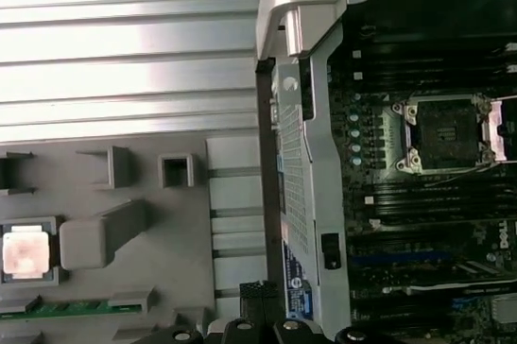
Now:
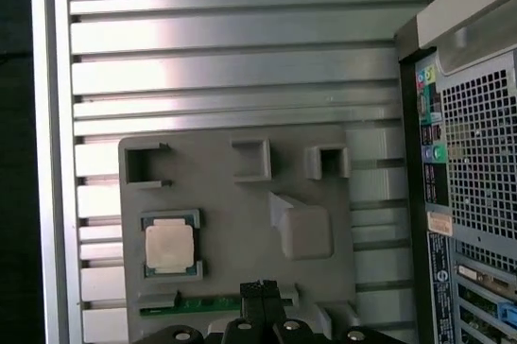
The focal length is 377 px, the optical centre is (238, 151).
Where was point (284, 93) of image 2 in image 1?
[147, 102]
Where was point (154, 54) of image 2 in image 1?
[25, 64]
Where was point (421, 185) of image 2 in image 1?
[276, 194]
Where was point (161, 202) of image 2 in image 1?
[22, 209]
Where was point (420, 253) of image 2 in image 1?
[274, 261]
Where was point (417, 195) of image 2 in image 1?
[271, 203]
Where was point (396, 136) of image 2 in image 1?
[257, 145]
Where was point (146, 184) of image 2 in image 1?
out of view
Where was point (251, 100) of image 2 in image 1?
[116, 110]
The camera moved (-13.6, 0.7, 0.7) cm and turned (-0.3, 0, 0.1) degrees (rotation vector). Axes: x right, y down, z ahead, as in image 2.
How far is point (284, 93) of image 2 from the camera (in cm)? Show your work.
Match in image 1: (147, 102)
Lens distortion: small
With the camera's turn undone = (147, 102) rotated by (0.3, 0, -0.1) degrees = (147, 100)
Disparity in x = 147 - 284 = -137 px
Pixels from centre = 147 - 238 = -91 px
Depth = (focal length · move right - pixels from centre · move ahead) / disparity = (377 · (-13.6) - (-91) · 0.7) / (-137) = (-5127.2 - (-63.7)) / (-137) = -5063.5 / (-137) = 37.0 cm
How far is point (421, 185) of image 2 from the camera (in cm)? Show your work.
Match in image 1: (276, 194)
Lens distortion: small
With the camera's turn undone = (276, 194) rotated by (0.3, 0, -0.1) degrees = (276, 192)
Disparity in x = 276 - 421 = -145 px
Pixels from centre = 276 - 238 = 38 px
Depth = (focal length · move right - pixels from centre · move ahead) / disparity = (377 · (-13.6) - 38 · 0.7) / (-145) = (-5127.2 - 26.6) / (-145) = -5153.8 / (-145) = 35.5 cm
